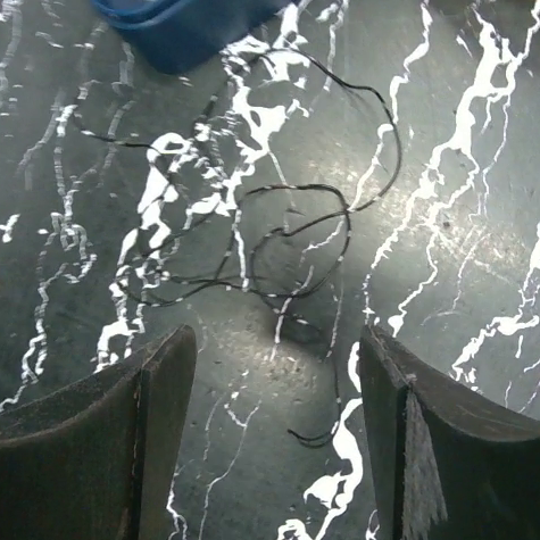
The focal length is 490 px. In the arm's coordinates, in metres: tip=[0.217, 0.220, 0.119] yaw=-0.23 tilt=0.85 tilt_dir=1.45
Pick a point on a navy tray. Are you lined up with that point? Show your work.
Navy tray: at (180, 31)
Where the gripper would land if lowered vertically: (306, 305)
Offset right in the picture ≈ -0.053 m
Offset up in the picture ≈ 0.124 m
Picture right, in the arm's axes = (cos(yaw), sin(yaw)) = (cos(-0.23), sin(-0.23)) = (0.974, -0.228)
Picture up, in the arm's axes = (-sin(yaw), cos(yaw)) = (0.228, 0.974)
Move = offset right × picture right + offset up × picture up = -0.053 × (0.974, -0.228) + 0.124 × (0.228, 0.974) = (-0.023, 0.133) m
Target = tip + move = (0.217, 0.220) + (-0.023, 0.133) = (0.194, 0.353) m
Distance to move = √((-0.023)² + 0.133²) = 0.135 m
Lined up (within 0.02 m)? 0.135 ≥ 0.02, so no
